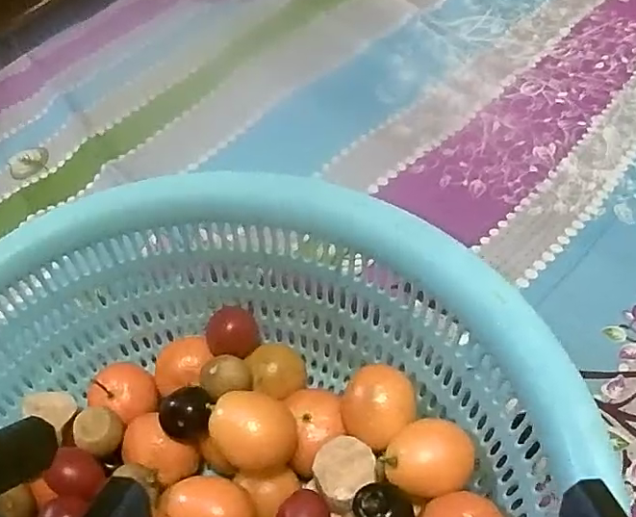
nearest to cam (the spot at pixel 409,336|the spot at pixel 424,41) ... the spot at pixel 409,336
measured depth of the spot at pixel 405,457 ... 9.2 in
the spot at pixel 619,403 depth (from camera) ... 10.9 in
range offset the spot at pixel 549,99 behind the spot at pixel 127,333 ... 4.1 in
the spot at pixel 549,99 distance from the spot at pixel 424,41 ... 4.7 in
distance camera to the spot at pixel 54,175 ... 17.7 in
